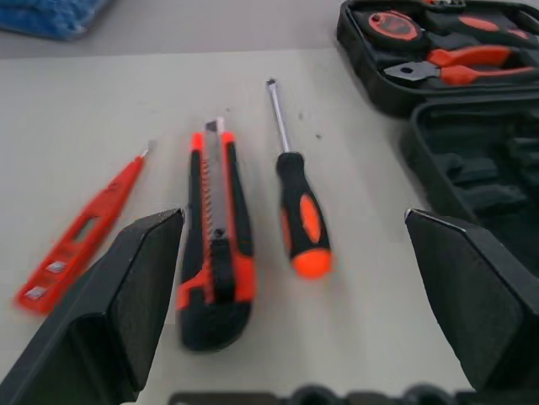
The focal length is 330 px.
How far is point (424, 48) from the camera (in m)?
0.309
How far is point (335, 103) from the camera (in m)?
0.285
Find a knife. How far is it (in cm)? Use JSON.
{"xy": [215, 244], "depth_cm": 18.0}
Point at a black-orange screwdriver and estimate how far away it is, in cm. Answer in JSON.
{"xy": [298, 210], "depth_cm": 20.3}
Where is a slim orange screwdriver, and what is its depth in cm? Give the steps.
Position in the image: (80, 231)
Opposite edges: (27, 310), (144, 162)
Size in pixels = sqrt((144 - 27)^2 + (310 - 162)^2) = 189 px
Physical size ≈ 10.7 cm
Distance = focal length * physical size / size in pixels = 330 * 10.7 / 189 = 18.7 cm
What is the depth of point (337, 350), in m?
0.169
